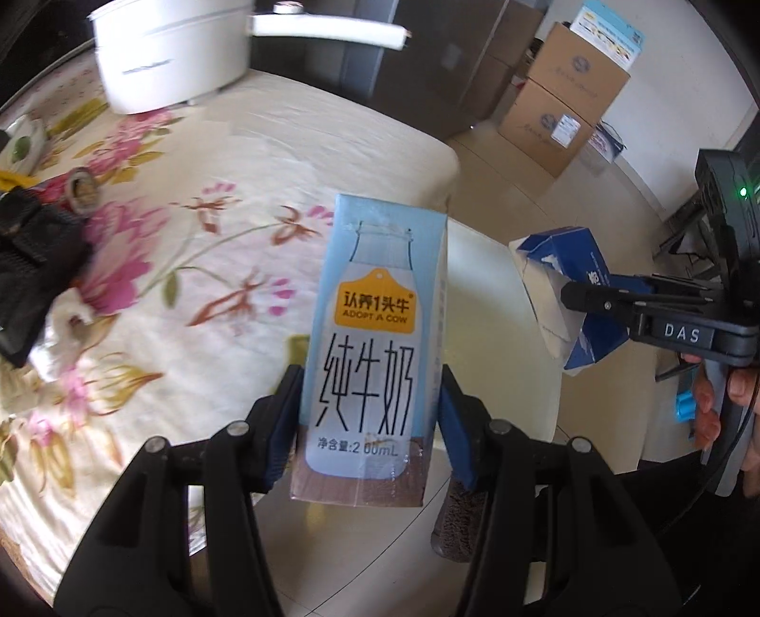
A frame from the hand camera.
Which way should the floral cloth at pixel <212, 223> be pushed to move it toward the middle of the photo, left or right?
right
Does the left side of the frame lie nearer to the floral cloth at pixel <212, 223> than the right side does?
yes
